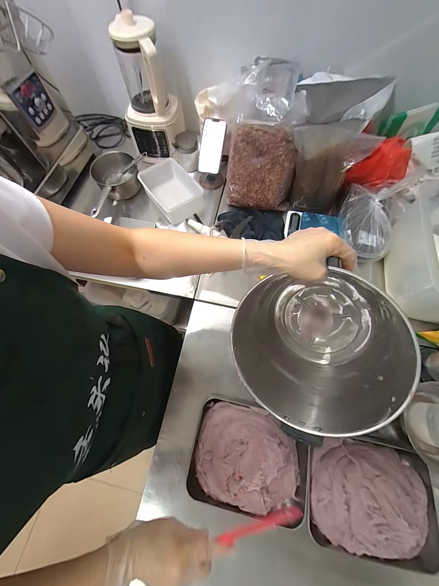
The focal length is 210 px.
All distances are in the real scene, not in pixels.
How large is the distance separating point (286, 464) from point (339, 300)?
1.239 feet

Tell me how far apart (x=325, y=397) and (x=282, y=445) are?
0.150 metres

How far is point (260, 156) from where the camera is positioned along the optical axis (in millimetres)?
637

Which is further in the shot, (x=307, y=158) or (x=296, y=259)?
(x=307, y=158)

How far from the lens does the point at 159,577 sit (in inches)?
11.51

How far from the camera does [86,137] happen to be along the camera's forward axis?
88.1 cm

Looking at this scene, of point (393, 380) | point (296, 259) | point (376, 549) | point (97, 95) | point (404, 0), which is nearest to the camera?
point (296, 259)

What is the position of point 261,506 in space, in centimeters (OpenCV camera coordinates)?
(8.4, 42.2, 43.7)

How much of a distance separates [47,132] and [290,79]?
0.950 metres

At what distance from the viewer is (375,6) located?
0.502 metres

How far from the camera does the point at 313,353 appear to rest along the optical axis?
1.843 feet

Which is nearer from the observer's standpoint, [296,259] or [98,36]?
[296,259]

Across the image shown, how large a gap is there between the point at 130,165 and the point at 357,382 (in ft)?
2.956

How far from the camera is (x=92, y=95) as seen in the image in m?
0.870

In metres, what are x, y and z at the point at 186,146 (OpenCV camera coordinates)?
(-0.118, -0.530, 0.757)

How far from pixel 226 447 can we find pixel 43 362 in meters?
0.412

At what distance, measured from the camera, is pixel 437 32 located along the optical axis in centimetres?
57.3

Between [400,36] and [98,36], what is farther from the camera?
[98,36]

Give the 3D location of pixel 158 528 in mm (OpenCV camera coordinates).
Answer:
(-90, 347, 325)

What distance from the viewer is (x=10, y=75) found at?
71.9 cm

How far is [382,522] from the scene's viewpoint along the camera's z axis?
409mm

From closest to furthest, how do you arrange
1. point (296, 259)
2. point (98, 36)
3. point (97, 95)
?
point (296, 259), point (98, 36), point (97, 95)

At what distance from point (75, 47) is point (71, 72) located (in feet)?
0.343
